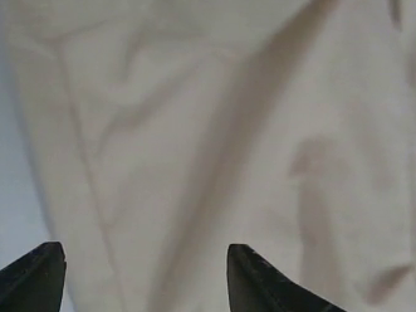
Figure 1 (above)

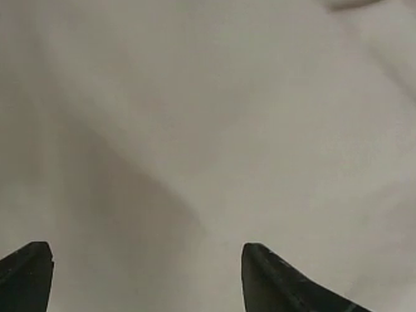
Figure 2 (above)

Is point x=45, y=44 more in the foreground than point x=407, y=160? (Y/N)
Y

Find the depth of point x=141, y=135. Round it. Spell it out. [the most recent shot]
Eight inches

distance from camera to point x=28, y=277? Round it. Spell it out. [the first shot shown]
Four inches

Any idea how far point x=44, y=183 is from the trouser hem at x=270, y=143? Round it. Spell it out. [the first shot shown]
Five inches

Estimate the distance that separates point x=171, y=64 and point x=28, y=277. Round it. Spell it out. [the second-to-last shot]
Seven inches

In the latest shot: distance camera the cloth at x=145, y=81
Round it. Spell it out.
Eight inches

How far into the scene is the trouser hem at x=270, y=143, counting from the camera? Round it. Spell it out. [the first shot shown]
Eleven inches

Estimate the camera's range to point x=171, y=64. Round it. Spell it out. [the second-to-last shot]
Ten inches

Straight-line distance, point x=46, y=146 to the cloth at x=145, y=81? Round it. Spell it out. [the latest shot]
Two inches

